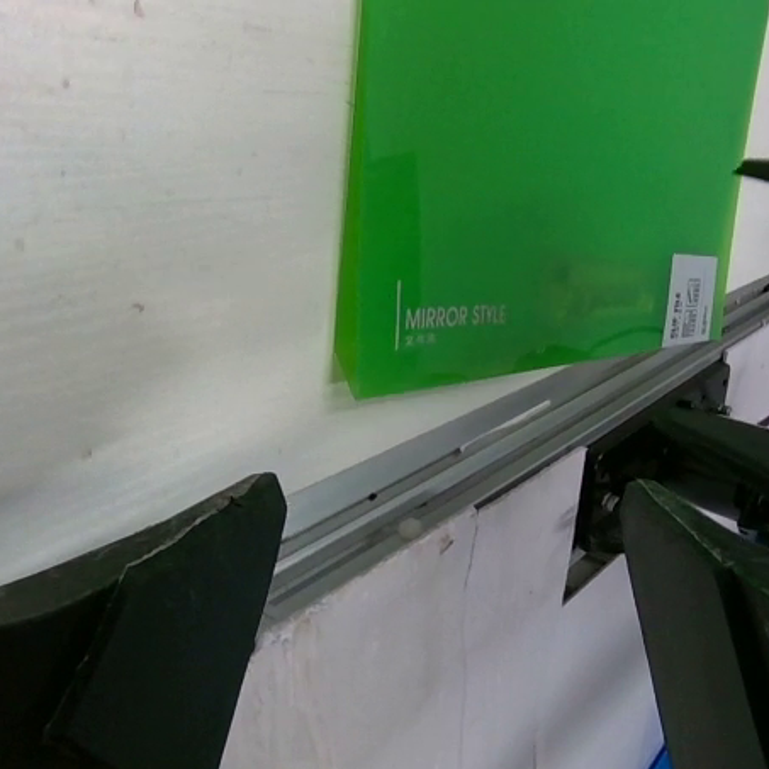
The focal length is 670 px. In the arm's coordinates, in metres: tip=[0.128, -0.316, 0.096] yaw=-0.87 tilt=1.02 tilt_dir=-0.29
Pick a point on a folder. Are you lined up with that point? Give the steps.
Folder: pixel (554, 170)
Where the gripper would land if lowered straight down: (240, 411)
Error right in the image ≈ 0.149 m
Error up in the image ≈ 0.060 m
Image right, in the arm's axes = (cos(yaw), sin(yaw)) = (cos(-0.87), sin(-0.87)) = (0.645, -0.764)
Image up, in the arm's axes = (-sin(yaw), cos(yaw)) = (0.764, 0.645)
Move = error right * image right + error up * image up = 0.149 * (0.645, -0.764) + 0.060 * (0.764, 0.645) = (0.142, -0.075) m
New position = tip + move = (0.128, -0.316) + (0.142, -0.075) = (0.270, -0.391) m
Distance to move = sqrt(0.142^2 + (-0.075)^2) = 0.161 m
Lined up (within 0.02 m)? 0.161 >= 0.02, so no
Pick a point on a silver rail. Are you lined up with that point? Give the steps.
Silver rail: pixel (503, 433)
Where the gripper would land if lowered straight down: (240, 411)
Error right in the image ≈ 0.138 m
Error up in the image ≈ -0.057 m
Image right, in the arm's axes = (cos(yaw), sin(yaw)) = (cos(-0.87), sin(-0.87)) = (0.645, -0.764)
Image up, in the arm's axes = (-sin(yaw), cos(yaw)) = (0.764, 0.645)
Move = error right * image right + error up * image up = 0.138 * (0.645, -0.764) + (-0.057) * (0.764, 0.645) = (0.045, -0.142) m
New position = tip + move = (0.128, -0.316) + (0.045, -0.142) = (0.173, -0.458) m
Distance to move = sqrt(0.045^2 + (-0.142)^2) = 0.149 m
Lined up (within 0.02 m)? 0.149 >= 0.02, so no
